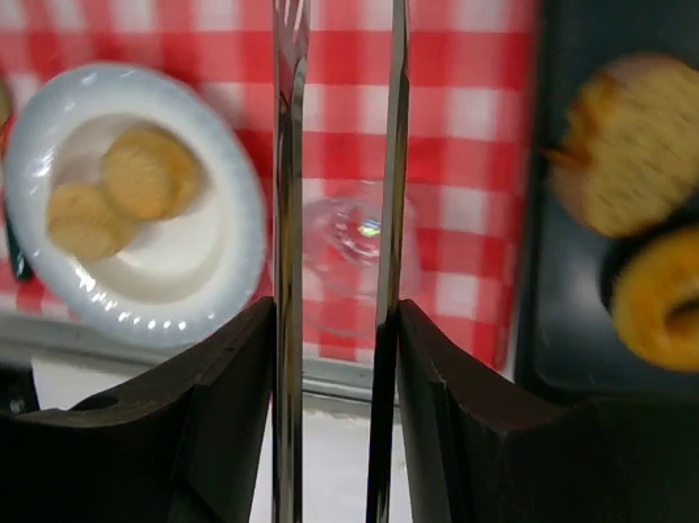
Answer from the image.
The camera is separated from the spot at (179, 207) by 362 millimetres.
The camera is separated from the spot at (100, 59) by 361 millimetres.
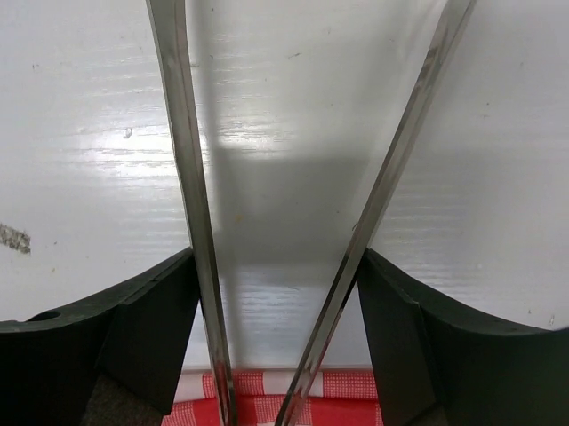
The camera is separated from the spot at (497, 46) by 129 millimetres.
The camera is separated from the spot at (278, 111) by 138 millimetres.
